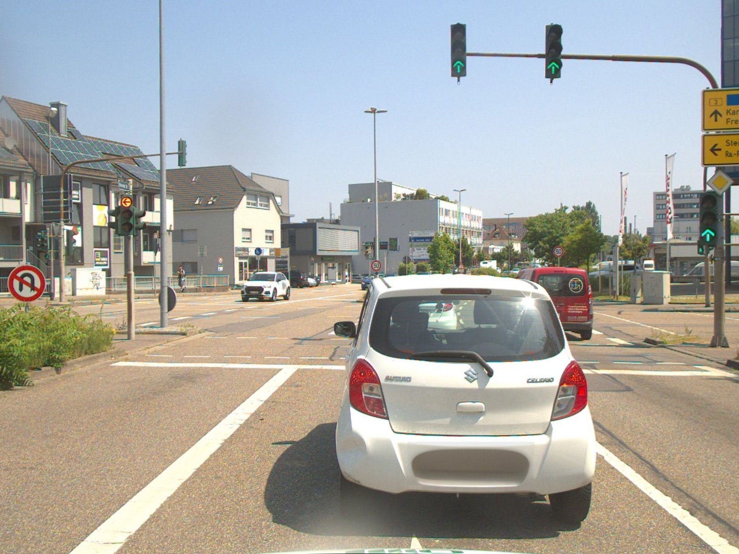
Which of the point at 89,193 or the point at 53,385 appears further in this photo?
the point at 89,193

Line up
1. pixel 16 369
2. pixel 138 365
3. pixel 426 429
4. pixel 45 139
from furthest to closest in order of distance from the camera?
pixel 45 139 → pixel 138 365 → pixel 16 369 → pixel 426 429

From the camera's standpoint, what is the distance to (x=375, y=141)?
138ft

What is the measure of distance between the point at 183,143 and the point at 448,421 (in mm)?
32079

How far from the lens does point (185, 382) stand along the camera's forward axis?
10.6 meters

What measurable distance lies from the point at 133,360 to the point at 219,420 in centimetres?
612

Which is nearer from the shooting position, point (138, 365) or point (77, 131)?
point (138, 365)

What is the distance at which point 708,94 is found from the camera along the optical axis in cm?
1672

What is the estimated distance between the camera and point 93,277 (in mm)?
46330

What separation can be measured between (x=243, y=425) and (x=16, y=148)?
1953 inches

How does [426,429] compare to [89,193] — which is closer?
[426,429]

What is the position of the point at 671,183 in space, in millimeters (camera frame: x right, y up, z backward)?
(14990, 4437, -37085)

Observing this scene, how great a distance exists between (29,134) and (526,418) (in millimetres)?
53767

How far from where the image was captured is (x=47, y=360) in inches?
442

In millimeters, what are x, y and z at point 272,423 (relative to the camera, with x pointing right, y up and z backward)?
(-1027, -1474, -7862)

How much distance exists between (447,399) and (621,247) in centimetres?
3859

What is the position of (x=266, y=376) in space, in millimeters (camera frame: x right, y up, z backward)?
(-1563, -1451, -11342)

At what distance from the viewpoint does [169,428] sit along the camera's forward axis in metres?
7.54

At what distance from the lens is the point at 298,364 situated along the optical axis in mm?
12860

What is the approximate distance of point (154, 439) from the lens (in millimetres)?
6979

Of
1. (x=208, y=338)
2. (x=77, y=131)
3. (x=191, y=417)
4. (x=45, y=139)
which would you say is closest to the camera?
(x=191, y=417)

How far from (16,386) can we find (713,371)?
35.1ft

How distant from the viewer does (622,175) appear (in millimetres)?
44448
